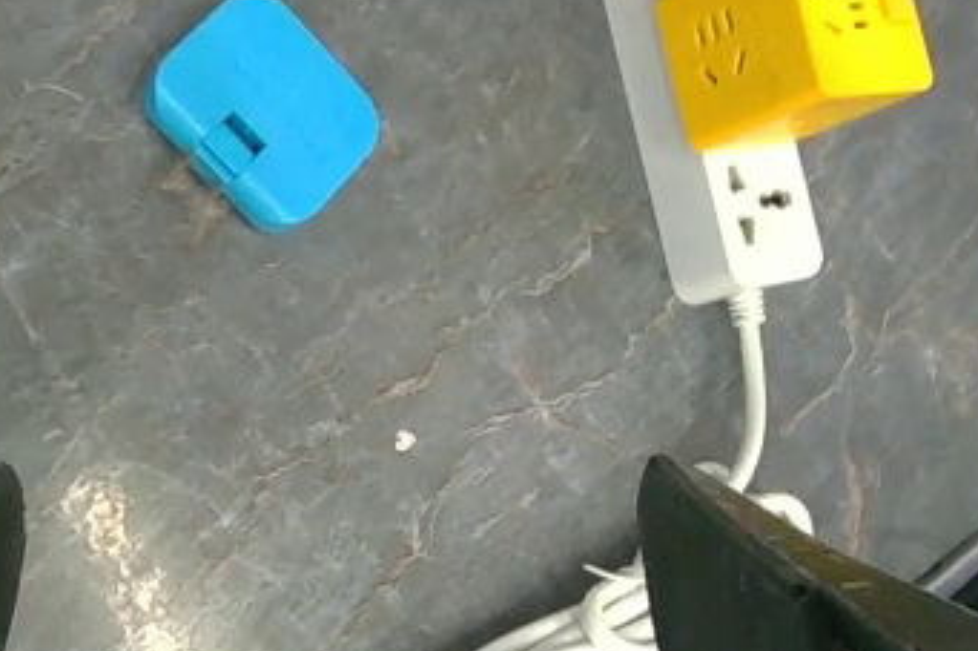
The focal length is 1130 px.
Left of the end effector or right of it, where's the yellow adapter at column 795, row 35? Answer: right
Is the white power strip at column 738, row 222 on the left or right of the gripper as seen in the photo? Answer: right
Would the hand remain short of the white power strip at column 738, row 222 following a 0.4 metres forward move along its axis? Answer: nope
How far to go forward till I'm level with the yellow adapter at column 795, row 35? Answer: ~22.1 centimetres
